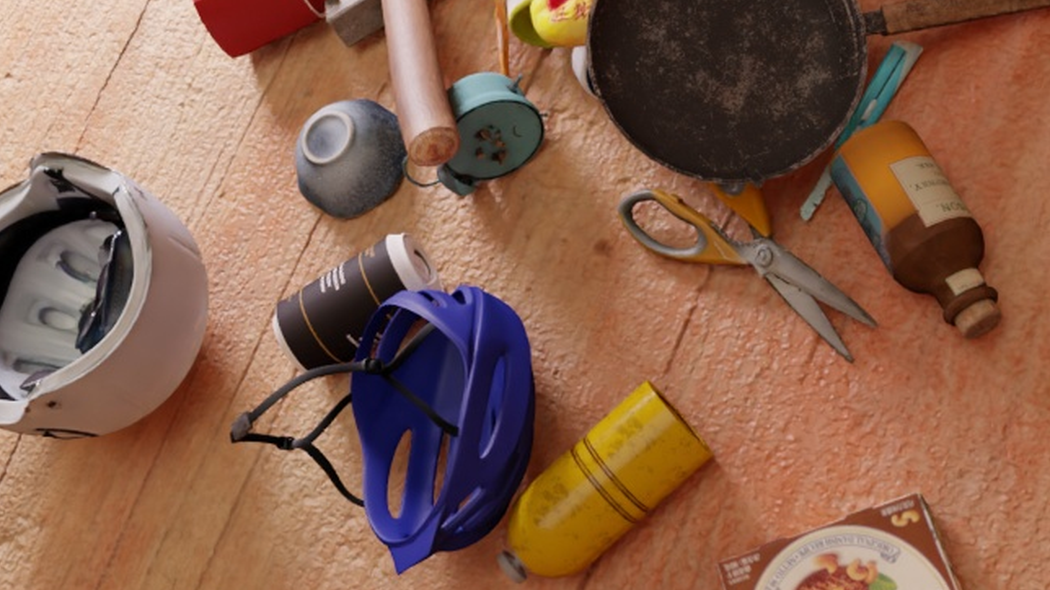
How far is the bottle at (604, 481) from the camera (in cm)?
106.1
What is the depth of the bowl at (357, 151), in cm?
129.1
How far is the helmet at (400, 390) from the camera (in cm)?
107.4
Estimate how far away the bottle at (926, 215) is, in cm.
103.3
